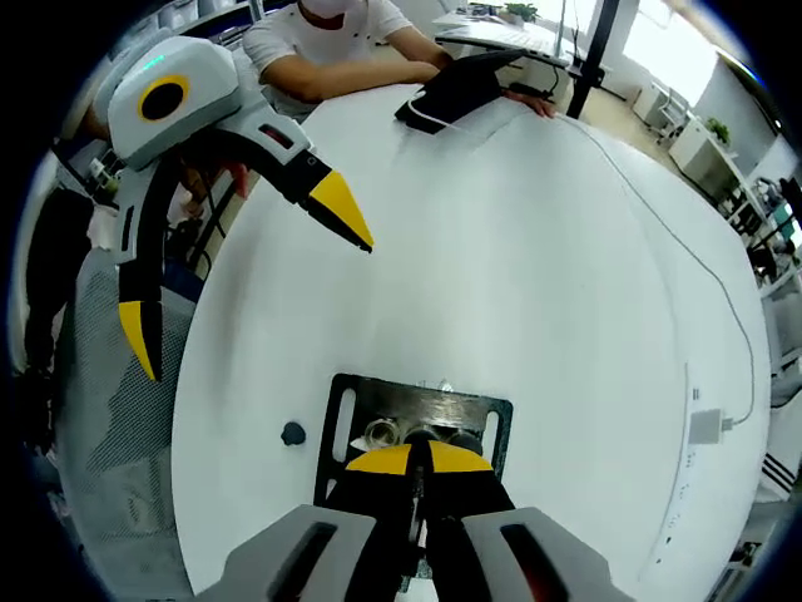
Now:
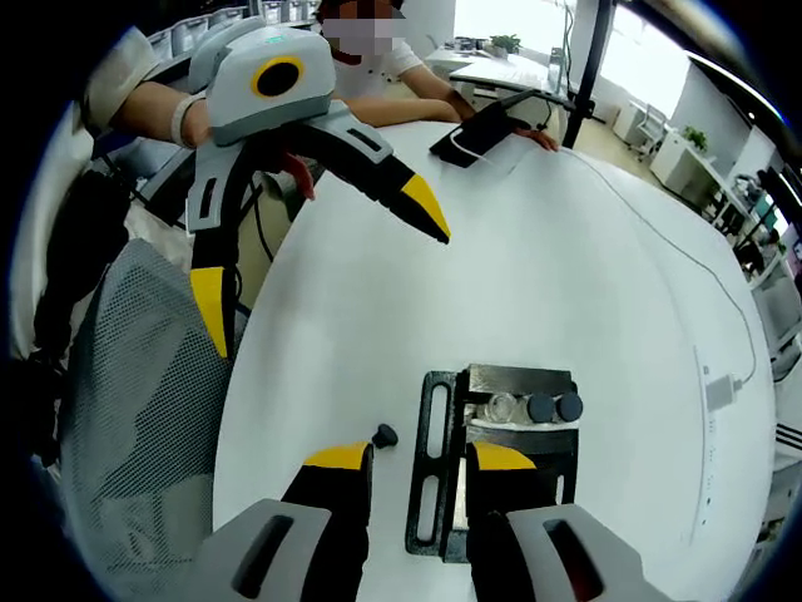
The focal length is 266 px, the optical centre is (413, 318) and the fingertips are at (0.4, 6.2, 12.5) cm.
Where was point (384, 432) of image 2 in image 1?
[291, 431]
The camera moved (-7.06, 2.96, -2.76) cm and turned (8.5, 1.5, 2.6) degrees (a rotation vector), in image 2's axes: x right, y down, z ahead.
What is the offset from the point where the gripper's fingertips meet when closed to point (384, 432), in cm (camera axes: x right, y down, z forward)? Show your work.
Same point in image 1: (291, 431)
Lens distortion: too large to triangulate
Estimated depth ≈ 18.0 cm
Right of the camera ≈ -2.1 cm
Down from the camera ≈ 8.3 cm
Offset = (right, down, depth) - fingertips = (-2.1, 8.3, 18.0) - (0.4, 6.2, 12.5) = (-2.5, 2.1, 5.5) cm
Would closing now pinch that exact spot? no
